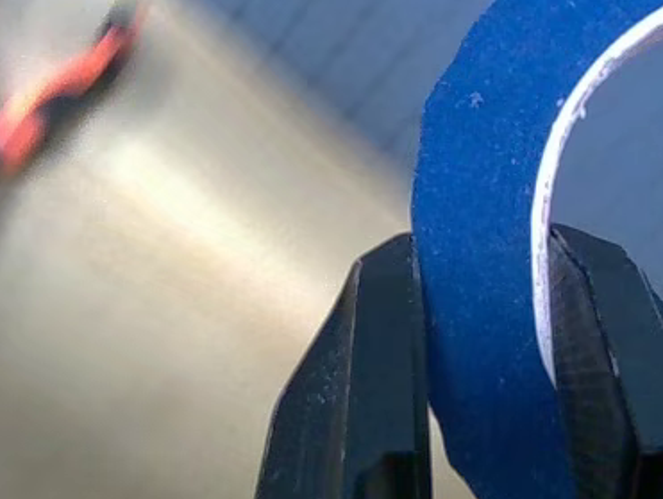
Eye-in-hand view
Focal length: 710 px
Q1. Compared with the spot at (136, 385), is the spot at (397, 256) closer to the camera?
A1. yes

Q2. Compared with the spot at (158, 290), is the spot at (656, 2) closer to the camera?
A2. yes

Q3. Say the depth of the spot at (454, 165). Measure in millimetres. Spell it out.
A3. eighty-eight millimetres

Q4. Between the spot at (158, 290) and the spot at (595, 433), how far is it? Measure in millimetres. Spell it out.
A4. two hundred forty-four millimetres

